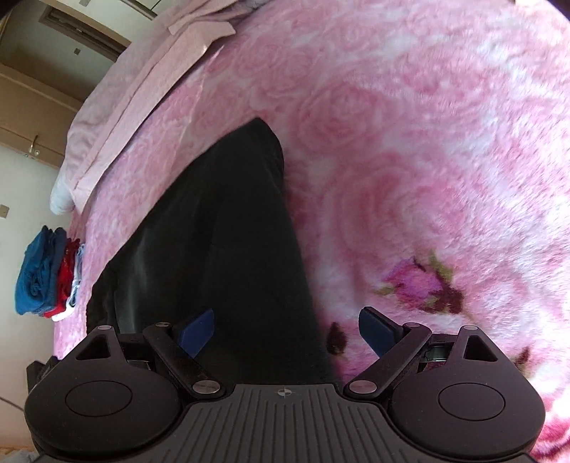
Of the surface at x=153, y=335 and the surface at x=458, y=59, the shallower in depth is the surface at x=153, y=335.
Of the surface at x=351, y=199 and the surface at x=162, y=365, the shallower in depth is the surface at x=162, y=365.
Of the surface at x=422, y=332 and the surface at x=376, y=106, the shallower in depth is the surface at x=422, y=332.
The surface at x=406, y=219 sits 6.9 inches from the camera.
